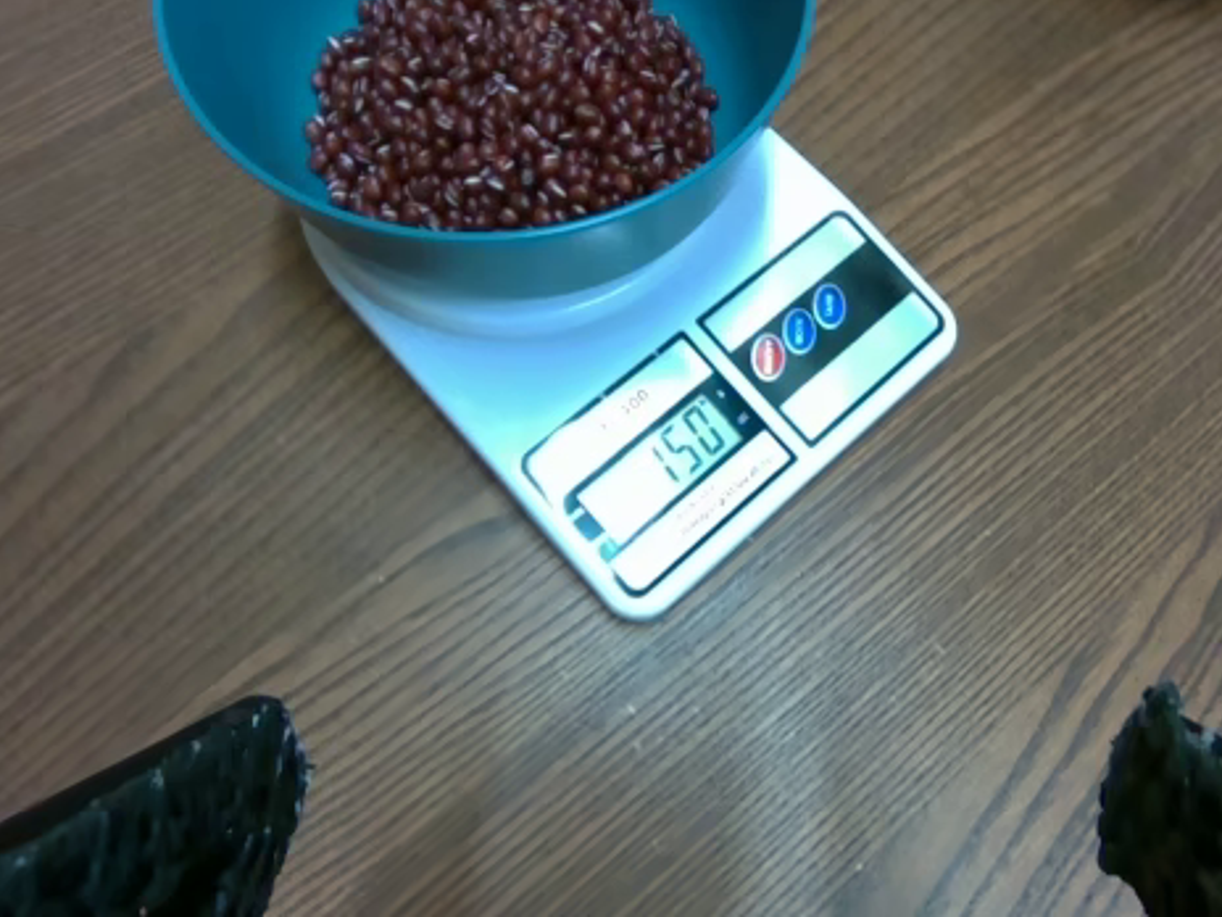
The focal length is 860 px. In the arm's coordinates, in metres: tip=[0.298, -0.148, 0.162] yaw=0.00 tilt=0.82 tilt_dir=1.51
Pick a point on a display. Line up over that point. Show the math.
Display: pixel (672, 457)
Spot straight below the gripper: (683, 763)
Offset right in the picture ≈ -0.006 m
Offset up in the picture ≈ 0.089 m
Picture right, in the arm's axes = (cos(yaw), sin(yaw)) = (cos(0.00), sin(0.00)) = (1.000, 0.000)
Picture up, in the arm's axes = (-sin(yaw), cos(yaw)) = (0.000, 1.000)
Move = offset right × picture right + offset up × picture up = -0.006 × (1.000, 0.000) + 0.089 × (0.000, 1.000) = (-0.006, 0.089) m
New position = tip + move = (0.298, -0.148) + (-0.006, 0.089) = (0.292, -0.059) m
Length of the move = √((-0.006)² + 0.089²) = 0.089 m
Lined up already (within 0.02 m)? 0.089 ≥ 0.02, so no
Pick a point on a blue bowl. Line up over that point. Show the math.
Blue bowl: pixel (246, 19)
Spot straight below the gripper: (683, 763)
Offset right in the picture ≈ -0.130 m
Offset up in the picture ≈ 0.195 m
Picture right, in the arm's axes = (cos(yaw), sin(yaw)) = (cos(0.00), sin(0.00)) = (1.000, 0.000)
Picture up, in the arm's axes = (-sin(yaw), cos(yaw)) = (0.000, 1.000)
Move = offset right × picture right + offset up × picture up = -0.130 × (1.000, 0.000) + 0.195 × (0.000, 1.000) = (-0.130, 0.195) m
New position = tip + move = (0.298, -0.148) + (-0.130, 0.195) = (0.168, 0.047) m
Length of the move = √((-0.130)² + 0.195²) = 0.234 m
Lined up already (within 0.02 m)? 0.234 ≥ 0.02, so no
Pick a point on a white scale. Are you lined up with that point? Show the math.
White scale: pixel (659, 393)
Spot straight below the gripper: (683, 763)
Offset right in the picture ≈ -0.010 m
Offset up in the picture ≈ 0.110 m
Picture right, in the arm's axes = (cos(yaw), sin(yaw)) = (cos(0.00), sin(0.00)) = (1.000, 0.000)
Picture up, in the arm's axes = (-sin(yaw), cos(yaw)) = (0.000, 1.000)
Move = offset right × picture right + offset up × picture up = -0.010 × (1.000, 0.000) + 0.110 × (0.000, 1.000) = (-0.010, 0.110) m
New position = tip + move = (0.298, -0.148) + (-0.010, 0.110) = (0.288, -0.038) m
Length of the move = √((-0.010)² + 0.110²) = 0.110 m
Lined up (within 0.02 m)? 0.110 ≥ 0.02, so no
